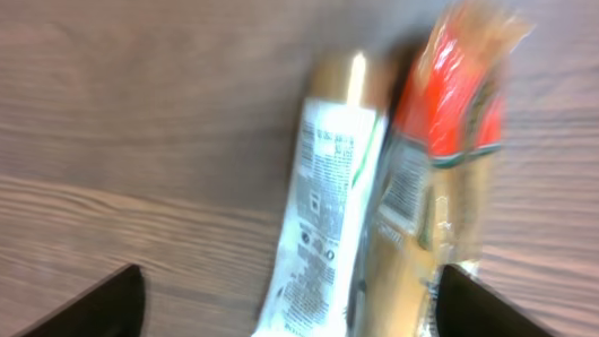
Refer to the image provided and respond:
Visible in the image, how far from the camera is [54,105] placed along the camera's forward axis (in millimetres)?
276

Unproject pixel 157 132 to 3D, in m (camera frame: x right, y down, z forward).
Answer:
(-0.105, -0.026, 0.267)

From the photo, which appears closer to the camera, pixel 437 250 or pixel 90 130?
pixel 437 250

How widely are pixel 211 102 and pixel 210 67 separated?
24mm

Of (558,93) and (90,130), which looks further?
(90,130)

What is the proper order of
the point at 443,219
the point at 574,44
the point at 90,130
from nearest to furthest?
the point at 443,219, the point at 574,44, the point at 90,130

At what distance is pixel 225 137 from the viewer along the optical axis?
10.19 inches

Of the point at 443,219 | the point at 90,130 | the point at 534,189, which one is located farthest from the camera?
the point at 90,130

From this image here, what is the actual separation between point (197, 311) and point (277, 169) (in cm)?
13.7

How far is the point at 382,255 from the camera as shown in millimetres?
210

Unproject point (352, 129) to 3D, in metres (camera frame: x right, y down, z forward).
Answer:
(0.028, -0.021, 0.199)

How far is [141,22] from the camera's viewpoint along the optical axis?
9.88 inches

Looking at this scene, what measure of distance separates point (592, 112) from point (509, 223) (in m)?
0.08

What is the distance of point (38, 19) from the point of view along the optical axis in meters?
0.26

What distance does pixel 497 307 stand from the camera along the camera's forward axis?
0.236 ft

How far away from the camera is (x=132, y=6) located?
25.0cm

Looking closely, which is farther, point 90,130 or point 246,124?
point 90,130

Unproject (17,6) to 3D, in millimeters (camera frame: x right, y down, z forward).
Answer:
(-215, -123, 264)

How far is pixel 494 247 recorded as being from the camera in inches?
9.65

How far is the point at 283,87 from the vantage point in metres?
0.24

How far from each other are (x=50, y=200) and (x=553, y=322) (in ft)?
1.26

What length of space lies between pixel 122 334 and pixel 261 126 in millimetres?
184

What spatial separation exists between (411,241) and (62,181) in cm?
26.9
